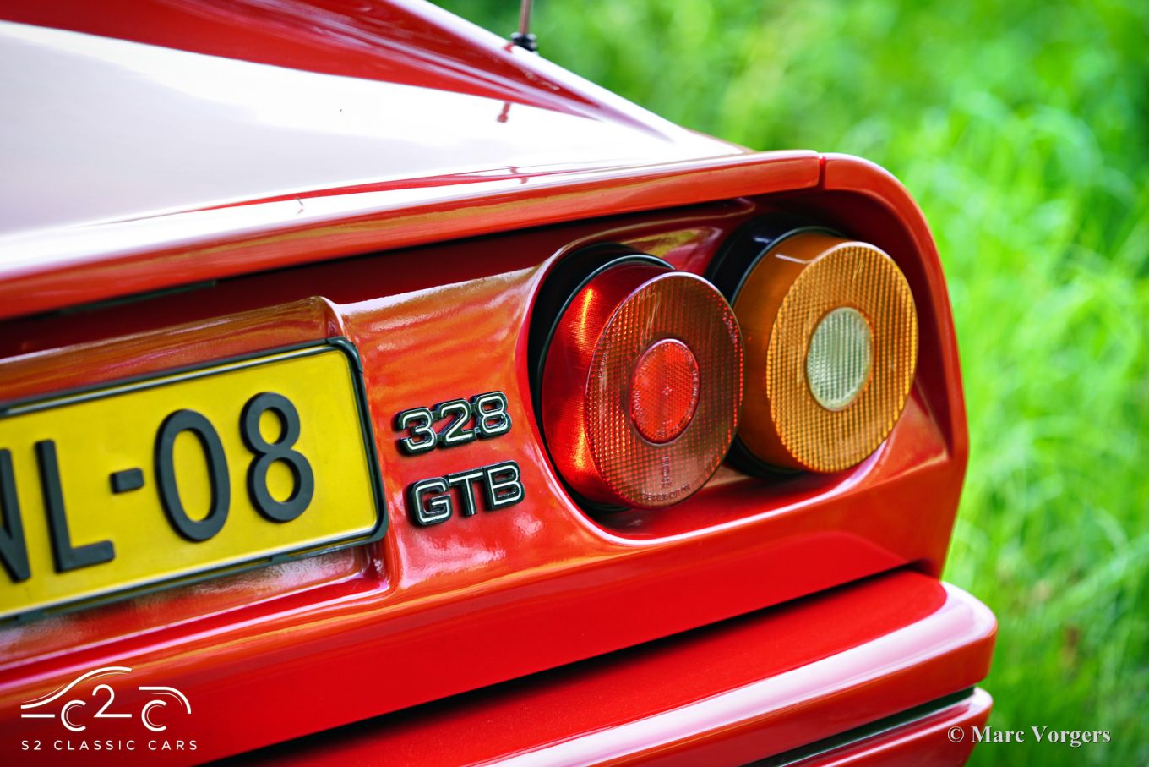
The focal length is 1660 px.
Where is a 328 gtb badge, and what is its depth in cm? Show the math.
Position in the image: (453, 435)
Edge pixels: (459, 399), (462, 515)
Span in the image = sqrt((462 - 459)^2 + (515 - 399)^2) = 116 px
Physical span: about 6.9 cm
Depth = focal length * physical span / span in the image = 1660 * 6.9 / 116 = 98.7 cm
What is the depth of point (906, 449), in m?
1.172
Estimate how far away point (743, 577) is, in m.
1.098
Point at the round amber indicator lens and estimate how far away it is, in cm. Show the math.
Position in the image: (824, 352)
Edge pixels: (813, 469), (835, 237)
Span in the image = sqrt((835 - 813)^2 + (469 - 237)^2) = 233 px
Physical span: about 15.2 cm
Depth = focal length * physical span / span in the image = 1660 * 15.2 / 233 = 108.3 cm
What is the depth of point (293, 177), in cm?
97.7
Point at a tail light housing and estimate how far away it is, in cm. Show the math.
Position in the image: (640, 383)
Edge pixels: (626, 505), (651, 256)
Span in the image = sqrt((651 - 626)^2 + (505 - 256)^2) = 250 px
Physical span: about 15.2 cm
Depth = focal length * physical span / span in the image = 1660 * 15.2 / 250 = 100.9 cm
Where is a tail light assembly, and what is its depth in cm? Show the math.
Position in the image: (720, 363)
Edge pixels: (536, 400), (916, 325)
Span in the image = sqrt((916 - 536)^2 + (400 - 325)^2) = 387 px
Physical span: about 24.3 cm
Depth = focal length * physical span / span in the image = 1660 * 24.3 / 387 = 104.2 cm
